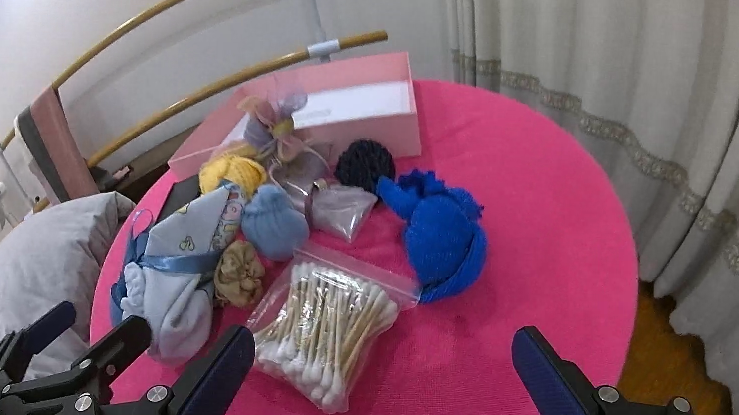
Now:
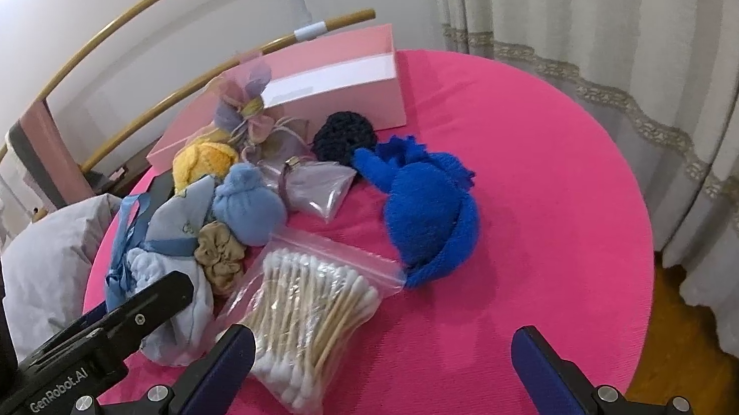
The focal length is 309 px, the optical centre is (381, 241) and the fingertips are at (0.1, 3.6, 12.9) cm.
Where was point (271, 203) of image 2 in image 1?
[296, 223]
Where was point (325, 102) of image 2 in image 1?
[349, 129]
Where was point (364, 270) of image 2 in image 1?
[384, 286]
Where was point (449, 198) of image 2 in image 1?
[463, 228]
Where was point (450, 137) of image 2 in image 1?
[461, 170]
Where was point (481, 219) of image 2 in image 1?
[489, 248]
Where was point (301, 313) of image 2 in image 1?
[330, 321]
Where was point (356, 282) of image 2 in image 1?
[379, 296]
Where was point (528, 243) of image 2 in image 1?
[528, 270]
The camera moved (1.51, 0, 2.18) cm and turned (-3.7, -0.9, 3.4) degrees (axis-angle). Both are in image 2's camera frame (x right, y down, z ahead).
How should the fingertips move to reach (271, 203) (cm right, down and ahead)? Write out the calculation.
In image 1: (296, 223)
Lens distortion: too large to triangulate
Estimated depth ≈ 18.6 cm
Right of the camera ≈ -7.0 cm
Down from the camera ≈ -2.5 cm
From the fingertips = (right, down, depth) − fingertips = (-7.0, -2.5, 18.6) − (0.1, 3.6, 12.9) = (-7.1, -6.1, 5.7) cm
Between the fingers? no
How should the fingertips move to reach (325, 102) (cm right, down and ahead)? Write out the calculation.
In image 1: (349, 129)
Lens distortion: too large to triangulate
Estimated depth ≈ 23.5 cm
Right of the camera ≈ -4.7 cm
Down from the camera ≈ -11.5 cm
From the fingertips = (right, down, depth) − fingertips = (-4.7, -11.5, 23.5) − (0.1, 3.6, 12.9) = (-4.8, -15.1, 10.6) cm
Between the fingers? no
